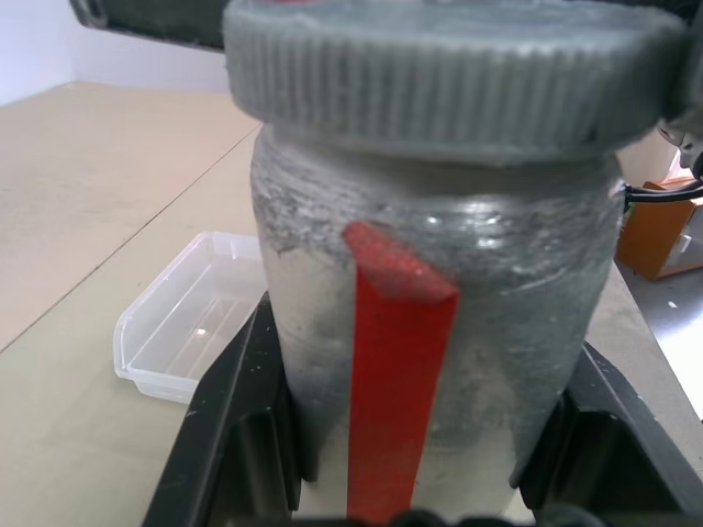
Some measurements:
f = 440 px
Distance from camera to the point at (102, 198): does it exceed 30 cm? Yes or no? Yes
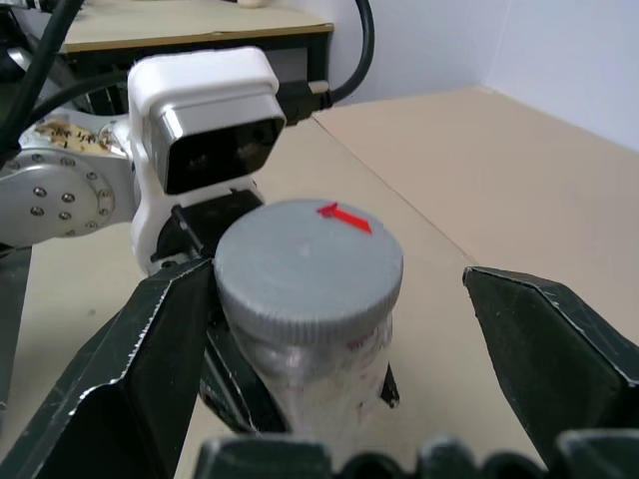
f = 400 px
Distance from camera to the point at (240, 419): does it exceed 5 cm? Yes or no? Yes
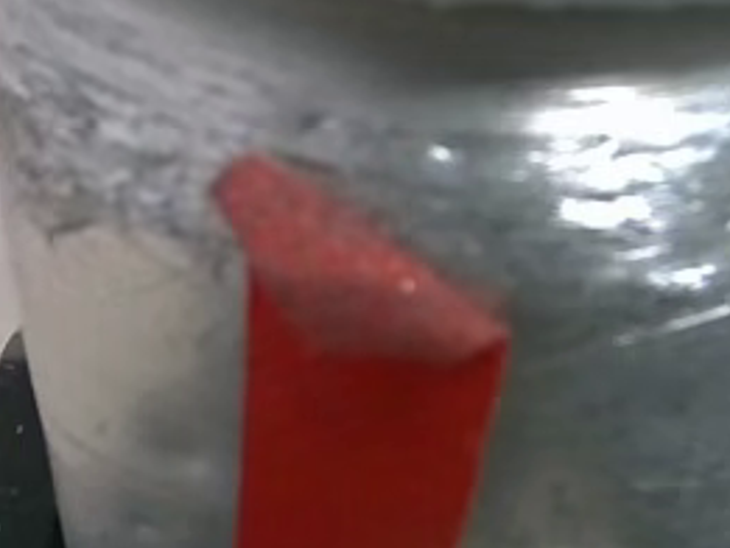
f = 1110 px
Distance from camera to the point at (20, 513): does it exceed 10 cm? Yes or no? No
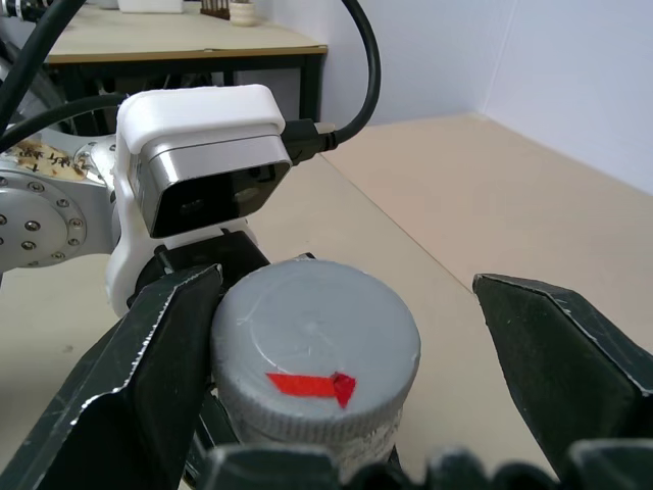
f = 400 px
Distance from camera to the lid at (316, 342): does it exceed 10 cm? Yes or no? No
